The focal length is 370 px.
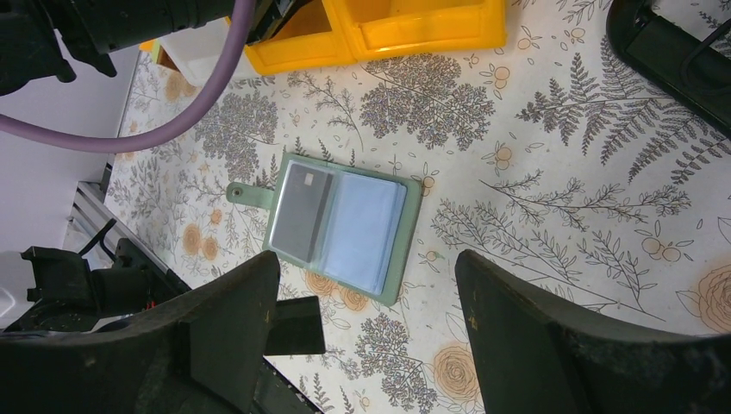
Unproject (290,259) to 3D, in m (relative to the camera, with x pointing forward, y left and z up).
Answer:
(0.362, 0.077, -0.046)

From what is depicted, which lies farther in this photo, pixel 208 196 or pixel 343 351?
pixel 208 196

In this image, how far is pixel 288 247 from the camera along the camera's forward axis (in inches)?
14.31

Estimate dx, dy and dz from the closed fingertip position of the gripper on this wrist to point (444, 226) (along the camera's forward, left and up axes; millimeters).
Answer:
(140, -59, 7)

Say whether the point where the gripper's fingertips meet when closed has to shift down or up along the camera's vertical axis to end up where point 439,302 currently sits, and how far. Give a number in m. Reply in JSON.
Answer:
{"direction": "down", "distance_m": 0.052}

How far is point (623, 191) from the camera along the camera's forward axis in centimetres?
22.8

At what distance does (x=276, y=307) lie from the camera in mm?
380

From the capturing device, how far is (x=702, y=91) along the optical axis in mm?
195

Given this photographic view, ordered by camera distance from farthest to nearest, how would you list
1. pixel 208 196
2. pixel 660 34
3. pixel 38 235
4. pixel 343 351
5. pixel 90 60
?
pixel 38 235
pixel 208 196
pixel 343 351
pixel 90 60
pixel 660 34

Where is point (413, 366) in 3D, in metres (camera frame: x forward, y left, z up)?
(0.296, -0.035, -0.124)

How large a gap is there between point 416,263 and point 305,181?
135 millimetres

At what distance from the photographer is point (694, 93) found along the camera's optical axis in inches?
7.81

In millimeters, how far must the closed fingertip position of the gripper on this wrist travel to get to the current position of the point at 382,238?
158

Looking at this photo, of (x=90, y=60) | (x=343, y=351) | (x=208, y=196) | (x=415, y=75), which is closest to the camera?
(x=90, y=60)

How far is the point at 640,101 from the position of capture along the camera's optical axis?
0.226 m

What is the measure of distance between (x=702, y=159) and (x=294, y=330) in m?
0.339

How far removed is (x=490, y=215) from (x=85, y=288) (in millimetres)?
446

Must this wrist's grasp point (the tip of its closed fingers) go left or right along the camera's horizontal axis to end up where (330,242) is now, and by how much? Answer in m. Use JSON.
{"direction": "left", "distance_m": 0.034}

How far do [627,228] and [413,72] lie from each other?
195 millimetres

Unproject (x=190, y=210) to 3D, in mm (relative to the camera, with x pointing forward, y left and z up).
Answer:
(476, 230, 0)

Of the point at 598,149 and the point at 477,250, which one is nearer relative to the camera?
the point at 598,149

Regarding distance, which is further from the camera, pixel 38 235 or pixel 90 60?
pixel 38 235

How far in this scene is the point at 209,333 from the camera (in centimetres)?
8.6

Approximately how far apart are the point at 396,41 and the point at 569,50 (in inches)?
4.75

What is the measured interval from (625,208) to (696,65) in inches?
3.28

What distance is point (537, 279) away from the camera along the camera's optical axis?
251 millimetres

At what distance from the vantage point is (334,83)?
358 millimetres
